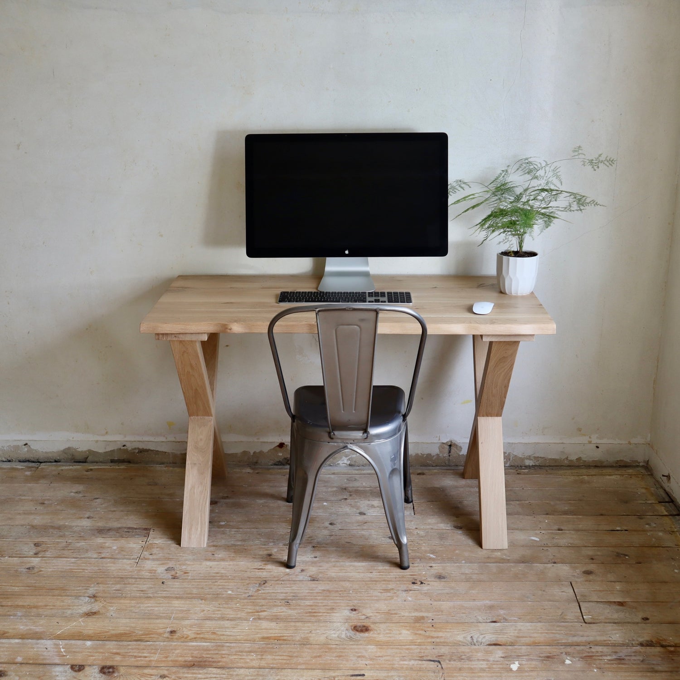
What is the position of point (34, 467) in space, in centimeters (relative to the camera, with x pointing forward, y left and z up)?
(266, 126, -53)

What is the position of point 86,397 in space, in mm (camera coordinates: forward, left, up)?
(2631, 1035, -236)

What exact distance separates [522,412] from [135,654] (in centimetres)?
165

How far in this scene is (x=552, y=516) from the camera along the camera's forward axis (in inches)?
90.7

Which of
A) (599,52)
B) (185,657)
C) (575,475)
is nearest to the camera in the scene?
(185,657)

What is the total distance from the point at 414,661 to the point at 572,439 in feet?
4.16

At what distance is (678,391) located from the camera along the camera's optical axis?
7.72 ft

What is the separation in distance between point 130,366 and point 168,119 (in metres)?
0.97

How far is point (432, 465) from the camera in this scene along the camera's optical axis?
2.66 meters

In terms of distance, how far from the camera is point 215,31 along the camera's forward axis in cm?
219

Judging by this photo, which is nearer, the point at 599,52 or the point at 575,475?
the point at 599,52

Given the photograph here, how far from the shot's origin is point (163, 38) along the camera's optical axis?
220 cm

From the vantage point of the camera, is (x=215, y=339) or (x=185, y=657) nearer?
(x=185, y=657)

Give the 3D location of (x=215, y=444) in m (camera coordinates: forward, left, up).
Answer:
(2.40, 0.47, -0.39)

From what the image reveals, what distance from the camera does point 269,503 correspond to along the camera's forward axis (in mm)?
2393

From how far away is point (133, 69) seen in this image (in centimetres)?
223

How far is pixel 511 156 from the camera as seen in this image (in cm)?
228

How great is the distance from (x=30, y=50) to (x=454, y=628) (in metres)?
2.31

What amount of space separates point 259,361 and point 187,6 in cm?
128

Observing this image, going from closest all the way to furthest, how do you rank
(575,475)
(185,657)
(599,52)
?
(185,657)
(599,52)
(575,475)

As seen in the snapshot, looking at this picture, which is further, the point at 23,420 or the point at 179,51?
the point at 23,420

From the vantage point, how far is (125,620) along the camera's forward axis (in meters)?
1.84

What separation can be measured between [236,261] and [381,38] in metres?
0.93
